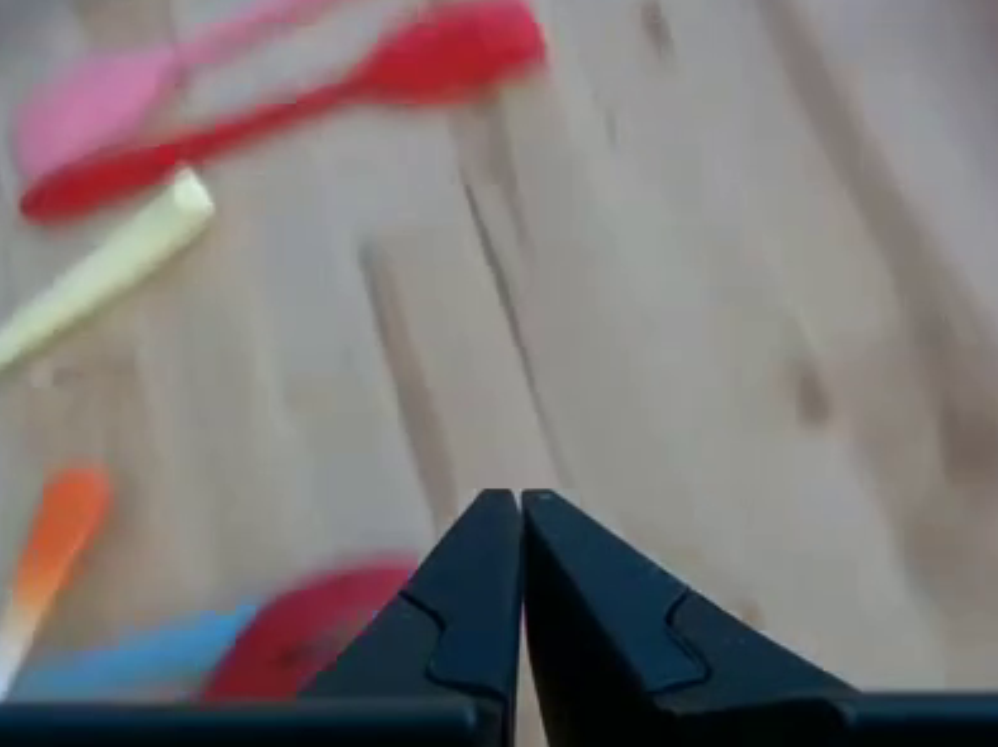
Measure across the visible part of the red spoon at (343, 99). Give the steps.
Real span: about 19.3 cm
Opposite edges: (64, 219), (532, 18)
Span in the image = sqrt((532 - 64)^2 + (219 - 18)^2) = 509 px
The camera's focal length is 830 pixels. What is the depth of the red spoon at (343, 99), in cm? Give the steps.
Distance from the camera = focal length * real span / span in the image = 830 * 19.3 / 509 = 31.5 cm
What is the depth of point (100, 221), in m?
0.32
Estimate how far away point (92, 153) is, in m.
0.32
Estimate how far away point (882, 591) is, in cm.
24.2
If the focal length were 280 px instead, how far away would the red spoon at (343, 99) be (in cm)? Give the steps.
Distance from the camera = focal length * real span / span in the image = 280 * 19.3 / 509 = 10.6 cm
